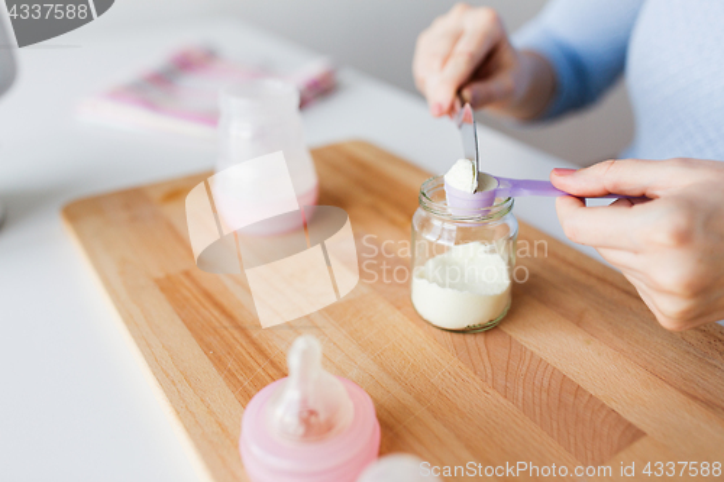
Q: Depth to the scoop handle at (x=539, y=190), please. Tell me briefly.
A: The camera sees the scoop handle at (x=539, y=190) at a depth of 42.3 cm.
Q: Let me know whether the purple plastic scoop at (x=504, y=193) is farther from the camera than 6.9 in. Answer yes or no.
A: yes
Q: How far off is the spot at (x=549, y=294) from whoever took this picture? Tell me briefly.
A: In this image, the depth of the spot at (x=549, y=294) is roughly 48.1 cm.
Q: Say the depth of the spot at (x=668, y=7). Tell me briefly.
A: Looking through the camera, the spot at (x=668, y=7) is about 57.6 cm away.
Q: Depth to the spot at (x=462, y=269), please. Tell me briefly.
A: In this image, the depth of the spot at (x=462, y=269) is roughly 46.2 cm.
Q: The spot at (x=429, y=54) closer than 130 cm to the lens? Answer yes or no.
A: yes
